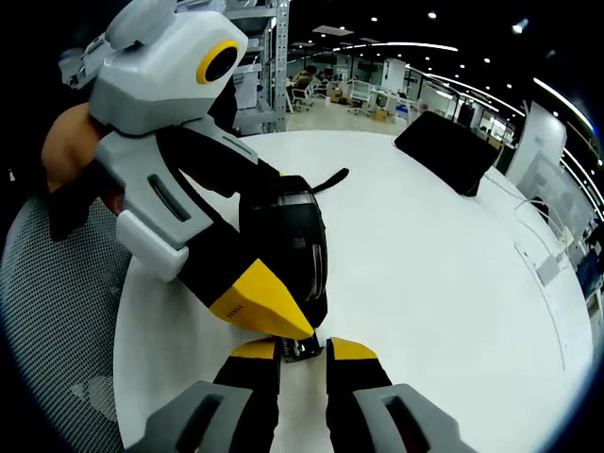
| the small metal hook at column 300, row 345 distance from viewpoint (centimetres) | 12.0 |
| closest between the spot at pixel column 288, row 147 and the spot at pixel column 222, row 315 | spot at pixel column 222, row 315 |
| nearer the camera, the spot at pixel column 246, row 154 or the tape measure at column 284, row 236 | tape measure at column 284, row 236 |
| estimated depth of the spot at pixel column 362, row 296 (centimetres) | 15.6 |
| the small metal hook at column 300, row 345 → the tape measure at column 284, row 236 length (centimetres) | 8.0 |
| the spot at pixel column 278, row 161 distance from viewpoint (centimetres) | 31.7 |
